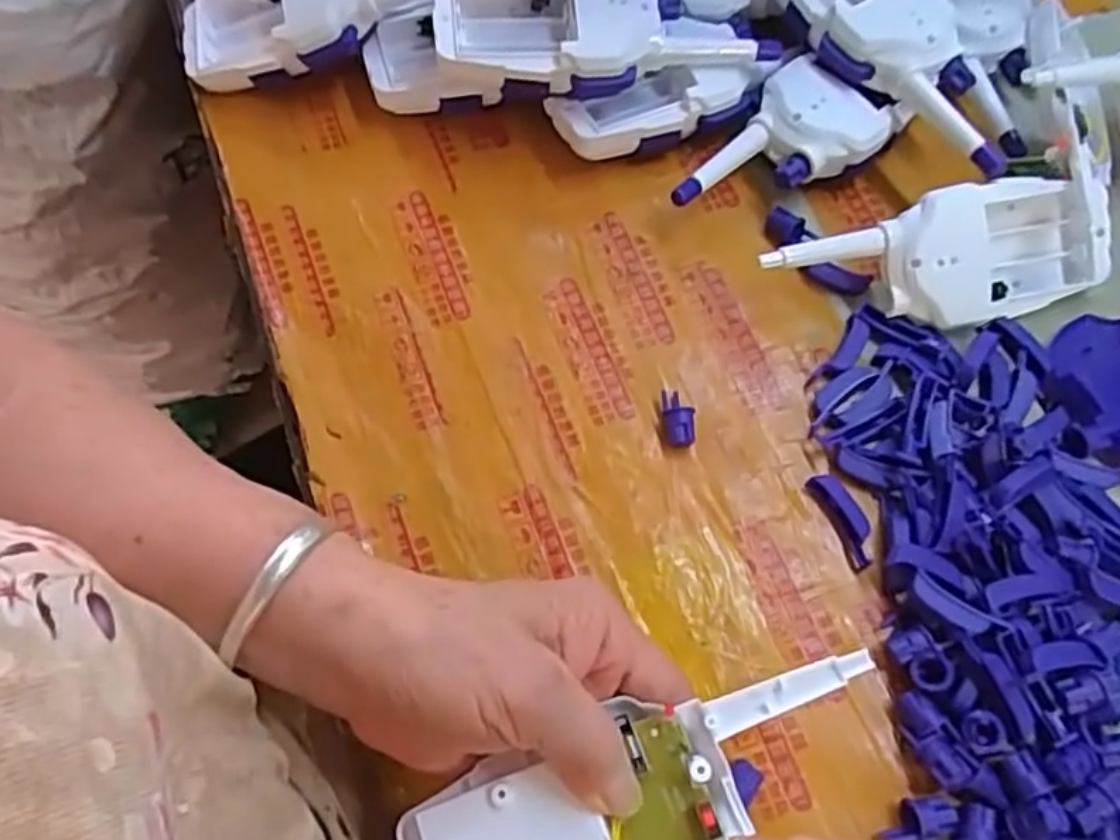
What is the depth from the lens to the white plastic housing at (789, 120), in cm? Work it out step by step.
Opposite edges: (810, 53), (680, 206)
Real size parallel to the image plane ~ 10.0 cm
Size in pixels = sqrt((810 - 680)**2 + (206 - 53)**2) = 201 px
Focal length ~ 840 px
Distance = focal length * real size / size in pixels = 840 * 10.0 / 201 = 41.8 cm
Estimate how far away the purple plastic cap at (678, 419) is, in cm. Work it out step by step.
Opposite edges: (676, 391), (677, 448)
Real size parallel to the image plane ~ 2.6 cm
Size in pixels = sqrt((677 - 676)**2 + (448 - 391)**2) = 57 px
Distance = focal length * real size / size in pixels = 840 * 2.6 / 57 = 38.3 cm
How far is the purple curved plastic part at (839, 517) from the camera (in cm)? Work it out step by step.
Opposite edges: (815, 474), (868, 566)
Real size parallel to the image plane ~ 4.5 cm
Size in pixels = sqrt((868 - 815)**2 + (566 - 474)**2) = 106 px
Distance = focal length * real size / size in pixels = 840 * 4.5 / 106 = 35.7 cm
